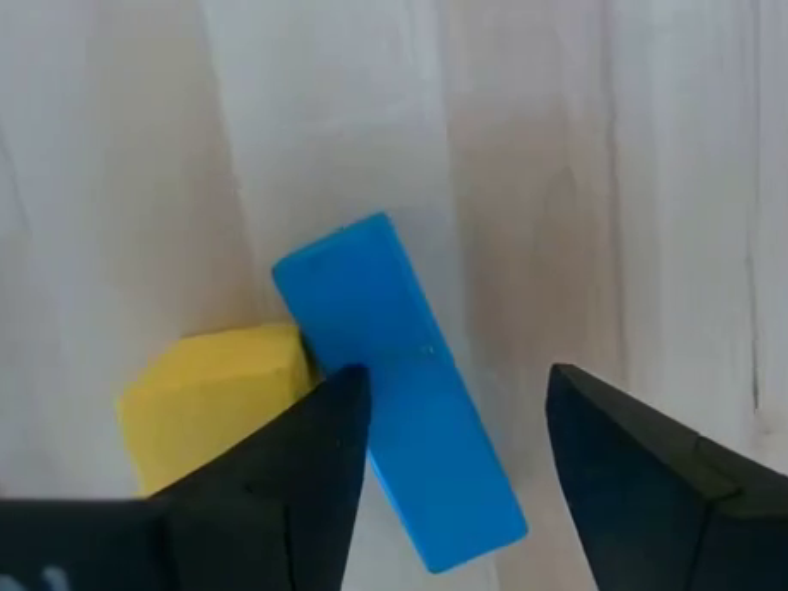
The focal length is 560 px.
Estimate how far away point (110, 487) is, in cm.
12.9
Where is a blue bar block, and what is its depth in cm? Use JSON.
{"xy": [395, 390], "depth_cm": 10.7}
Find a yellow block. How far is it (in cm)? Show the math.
Position in the image: (212, 420)
Edge pixels: (123, 441), (301, 339)
Apparent span = √((301 − 123)² + (441 − 339)²) = 205 px
True span ≈ 3.4 cm
Depth = focal length × true span ÷ apparent span = 560 × 3.4 ÷ 205 = 9.3 cm
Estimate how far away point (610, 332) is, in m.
0.124
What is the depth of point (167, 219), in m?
0.115
